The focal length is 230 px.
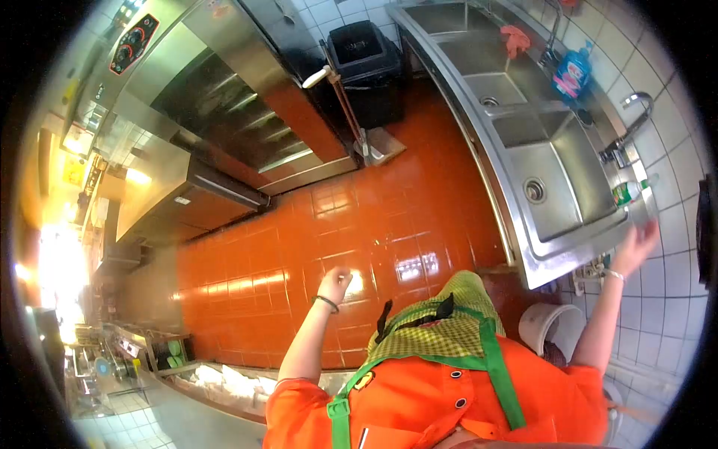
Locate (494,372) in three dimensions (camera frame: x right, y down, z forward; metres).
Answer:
(0.137, 0.149, 0.181)

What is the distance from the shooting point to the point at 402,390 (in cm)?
19.3

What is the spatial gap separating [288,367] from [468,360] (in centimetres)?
31.5

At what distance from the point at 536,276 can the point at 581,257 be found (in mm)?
200

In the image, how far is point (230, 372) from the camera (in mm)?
1210

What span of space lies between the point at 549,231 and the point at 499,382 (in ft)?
2.668

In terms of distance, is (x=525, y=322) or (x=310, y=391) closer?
(x=310, y=391)

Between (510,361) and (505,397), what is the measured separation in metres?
0.045

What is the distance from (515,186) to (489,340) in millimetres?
465

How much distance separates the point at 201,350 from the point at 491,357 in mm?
2224

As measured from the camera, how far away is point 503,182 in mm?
523

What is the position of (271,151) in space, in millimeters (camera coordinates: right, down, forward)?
(-477, -406, 1038)

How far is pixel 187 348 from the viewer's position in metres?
1.397

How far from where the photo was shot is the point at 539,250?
0.473 m

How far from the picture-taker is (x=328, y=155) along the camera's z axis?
1.257 metres

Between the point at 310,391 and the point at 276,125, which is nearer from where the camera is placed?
the point at 310,391

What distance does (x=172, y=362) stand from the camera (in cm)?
122.7

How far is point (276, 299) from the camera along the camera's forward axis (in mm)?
1461

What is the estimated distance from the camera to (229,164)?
103.7cm

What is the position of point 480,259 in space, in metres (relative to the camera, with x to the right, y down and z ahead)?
(0.641, 0.152, 1.162)
